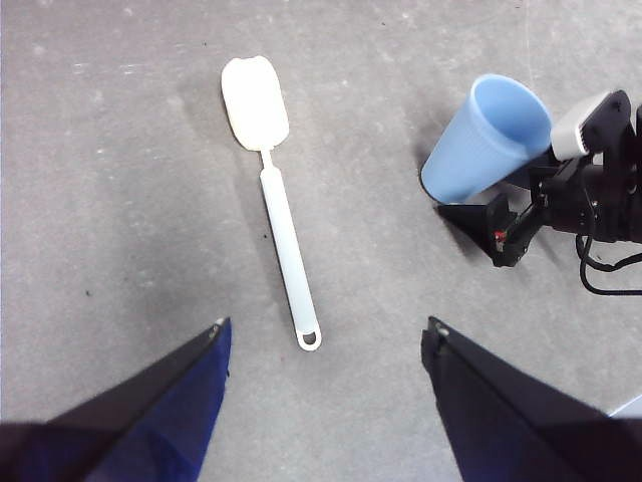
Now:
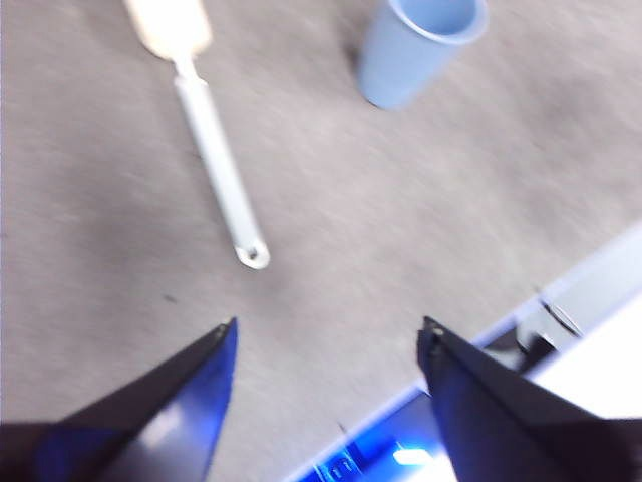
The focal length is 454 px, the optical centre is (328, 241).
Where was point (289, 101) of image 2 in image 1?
[356, 195]
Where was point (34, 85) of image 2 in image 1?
[134, 162]
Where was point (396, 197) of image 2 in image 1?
[452, 295]
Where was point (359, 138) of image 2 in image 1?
[419, 234]
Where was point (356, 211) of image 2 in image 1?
[412, 305]
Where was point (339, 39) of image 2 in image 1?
[406, 142]
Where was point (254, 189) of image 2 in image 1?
[316, 274]
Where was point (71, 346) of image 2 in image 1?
hidden
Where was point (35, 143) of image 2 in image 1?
[128, 213]
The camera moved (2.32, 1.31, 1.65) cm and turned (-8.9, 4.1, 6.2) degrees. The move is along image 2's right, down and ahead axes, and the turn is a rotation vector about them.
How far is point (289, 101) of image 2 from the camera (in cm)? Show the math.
Match in image 1: (356, 195)
Lens distortion: small
Without the rotation = (356, 195) rotated by (8.9, -4.1, -6.2) degrees = (315, 121)
Parallax in x = 315 − 289 = 26 px
Pixels from centre = 315 − 328 = -13 px
Depth = (focal length × move right − pixels from centre × move ahead) / parallax = (454 × 2.32 − (-13) × 1.65) / 26 = (1053.28 − (-21.45)) / 26 = 1074.73 / 26 = 41.3 cm
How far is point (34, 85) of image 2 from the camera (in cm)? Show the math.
Match in image 1: (134, 162)
Lens distortion: small
Without the rotation = (134, 162) rotated by (8.9, -4.1, -6.2) degrees = (74, 108)
Parallax in x = 74 − 34 = 40 px
Pixels from centre = 74 − 328 = -254 px
Depth = (focal length × move right − pixels from centre × move ahead) / parallax = (454 × 2.32 − (-254) × 1.65) / 40 = (1053.28 − (-419.1)) / 40 = 1472.38 / 40 = 36.8 cm
